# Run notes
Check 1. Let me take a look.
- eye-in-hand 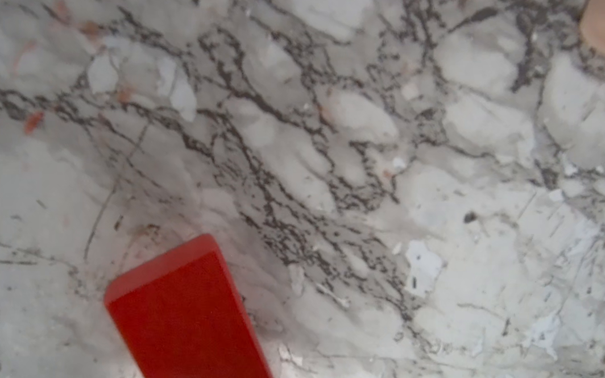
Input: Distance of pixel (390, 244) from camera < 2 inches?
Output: no
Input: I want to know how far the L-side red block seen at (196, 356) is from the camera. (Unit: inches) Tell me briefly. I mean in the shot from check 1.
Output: 3.5 inches, roughly.
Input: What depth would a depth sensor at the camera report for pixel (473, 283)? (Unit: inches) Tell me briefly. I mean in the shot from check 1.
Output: It's 5.5 inches away.
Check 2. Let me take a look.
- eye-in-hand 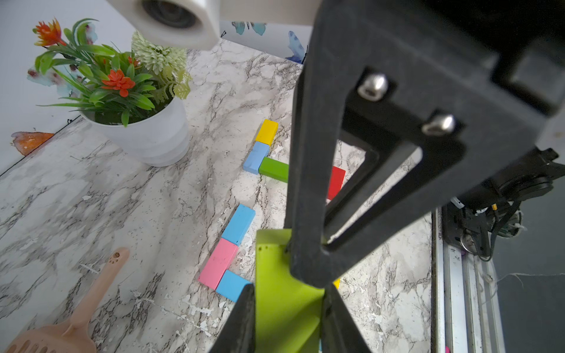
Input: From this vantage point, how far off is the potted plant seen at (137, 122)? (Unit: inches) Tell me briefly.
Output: It's 10.3 inches away.
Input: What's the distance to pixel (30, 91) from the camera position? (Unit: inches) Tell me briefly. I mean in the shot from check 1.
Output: 3.2 inches, roughly.
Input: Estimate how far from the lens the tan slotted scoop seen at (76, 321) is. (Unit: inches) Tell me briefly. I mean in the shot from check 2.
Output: Close to 9.6 inches.
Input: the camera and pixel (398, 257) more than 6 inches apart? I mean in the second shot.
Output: yes
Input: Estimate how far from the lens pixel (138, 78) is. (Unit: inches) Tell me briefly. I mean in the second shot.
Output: It's 9.8 inches away.
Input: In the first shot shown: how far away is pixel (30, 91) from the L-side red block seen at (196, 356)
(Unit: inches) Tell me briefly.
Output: Best guess: 2.8 inches.
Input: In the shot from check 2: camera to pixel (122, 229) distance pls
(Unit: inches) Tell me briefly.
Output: Its depth is about 12.1 inches.
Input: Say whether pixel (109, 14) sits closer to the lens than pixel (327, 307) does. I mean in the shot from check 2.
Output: no
